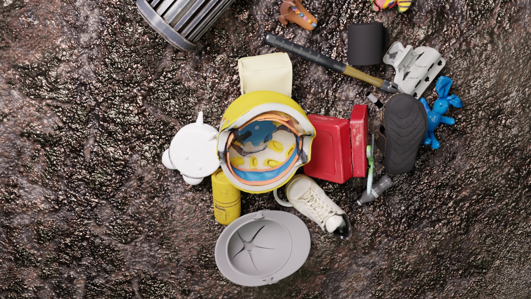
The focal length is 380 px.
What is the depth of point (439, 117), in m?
0.935
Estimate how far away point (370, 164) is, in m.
0.945
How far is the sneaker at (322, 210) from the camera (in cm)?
99.1
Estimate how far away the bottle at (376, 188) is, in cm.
104.0
